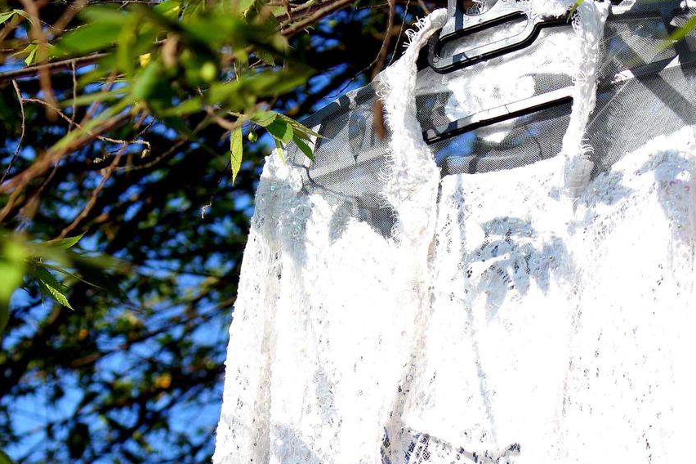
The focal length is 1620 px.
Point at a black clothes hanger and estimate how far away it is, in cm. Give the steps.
Pixel: (466, 33)
Opposite edges: (425, 42), (571, 23)
Apparent span = sqrt((571 - 425)^2 + (42 - 23)^2) = 147 px
True span: about 16.3 cm
Distance = focal length * true span / apparent span = 1620 * 16.3 / 147 = 179.6 cm
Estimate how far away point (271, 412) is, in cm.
175.7
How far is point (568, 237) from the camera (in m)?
1.589
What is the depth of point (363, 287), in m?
1.761
